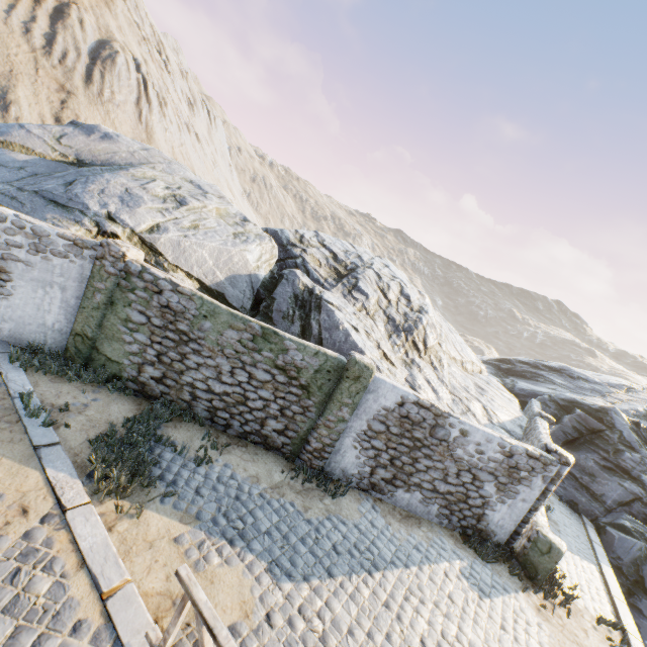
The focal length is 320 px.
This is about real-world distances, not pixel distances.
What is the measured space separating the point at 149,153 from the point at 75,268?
8.63 m

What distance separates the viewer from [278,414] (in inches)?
321

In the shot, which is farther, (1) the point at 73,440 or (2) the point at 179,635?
(1) the point at 73,440

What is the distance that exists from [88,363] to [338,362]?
6069mm

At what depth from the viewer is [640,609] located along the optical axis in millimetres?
11609

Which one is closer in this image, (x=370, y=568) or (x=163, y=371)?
(x=370, y=568)

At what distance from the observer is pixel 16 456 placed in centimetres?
527

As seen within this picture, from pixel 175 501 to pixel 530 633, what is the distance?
25.5 feet

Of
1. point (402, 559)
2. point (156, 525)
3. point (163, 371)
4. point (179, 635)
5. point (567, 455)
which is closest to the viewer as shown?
point (179, 635)

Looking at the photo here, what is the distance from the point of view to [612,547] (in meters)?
12.3

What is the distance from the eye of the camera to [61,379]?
7316 millimetres

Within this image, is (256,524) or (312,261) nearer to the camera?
(256,524)

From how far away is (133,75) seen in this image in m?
30.1

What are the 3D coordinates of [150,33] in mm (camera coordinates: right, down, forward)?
(-26495, -44262, 49438)

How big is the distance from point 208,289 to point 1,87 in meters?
24.4

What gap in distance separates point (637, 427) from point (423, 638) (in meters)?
16.8

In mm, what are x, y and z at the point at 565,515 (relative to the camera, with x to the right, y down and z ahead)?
(9999, 7911, 13359)

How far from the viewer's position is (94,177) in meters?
9.46

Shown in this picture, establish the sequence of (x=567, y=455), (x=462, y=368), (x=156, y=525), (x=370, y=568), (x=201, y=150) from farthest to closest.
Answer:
(x=201, y=150)
(x=462, y=368)
(x=567, y=455)
(x=370, y=568)
(x=156, y=525)

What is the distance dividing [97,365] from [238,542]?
5.38 m

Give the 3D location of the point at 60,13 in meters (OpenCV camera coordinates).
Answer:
(-21.78, -25.62, 26.75)

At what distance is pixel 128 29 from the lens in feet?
115

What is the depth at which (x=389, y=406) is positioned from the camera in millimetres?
8094
